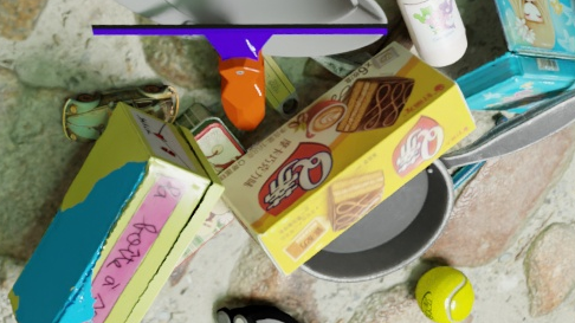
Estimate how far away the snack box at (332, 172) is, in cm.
102.0
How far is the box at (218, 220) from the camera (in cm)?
105.8
